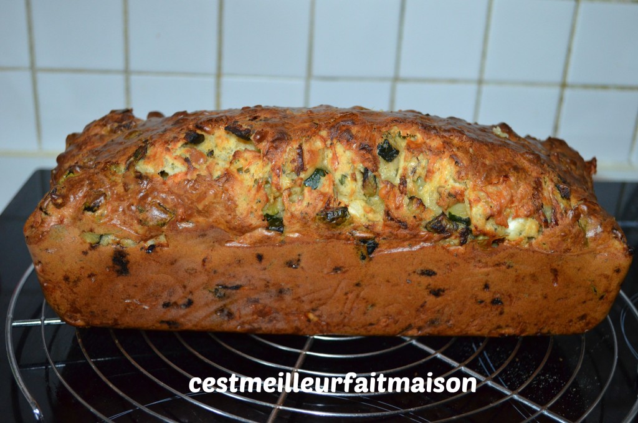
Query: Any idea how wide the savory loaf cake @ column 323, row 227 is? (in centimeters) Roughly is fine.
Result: About 9 centimeters.
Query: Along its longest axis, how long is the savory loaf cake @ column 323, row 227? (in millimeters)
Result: About 255 millimeters.
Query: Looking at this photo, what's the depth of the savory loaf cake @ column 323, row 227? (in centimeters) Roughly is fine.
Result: About 37 centimeters.
